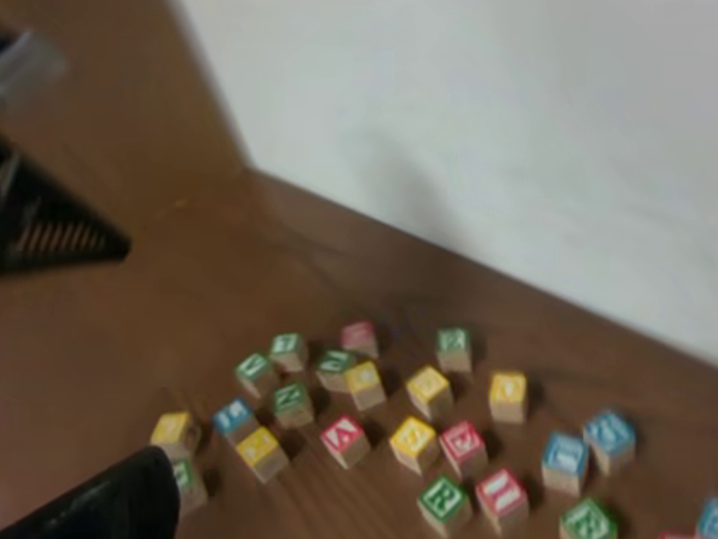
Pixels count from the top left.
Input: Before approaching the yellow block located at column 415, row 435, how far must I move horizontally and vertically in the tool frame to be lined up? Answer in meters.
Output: Aligning the claw with the yellow block located at column 415, row 435 in the tool frame takes 0.025 m left and 0.247 m down.
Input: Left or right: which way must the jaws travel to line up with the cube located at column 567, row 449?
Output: Measured against the claw, the cube located at column 567, row 449 lies right.
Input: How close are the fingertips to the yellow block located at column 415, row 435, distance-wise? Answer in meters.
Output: The distance from the fingertips to the yellow block located at column 415, row 435 is 0.396 m.
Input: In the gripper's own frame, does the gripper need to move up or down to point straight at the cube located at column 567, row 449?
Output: In the end effector's frame, the vertical direction toward the cube located at column 567, row 449 is down.
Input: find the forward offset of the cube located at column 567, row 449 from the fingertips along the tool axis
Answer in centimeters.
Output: Measured along the approach axis, the fingertips are short of the cube located at column 567, row 449 by 27.4 cm.
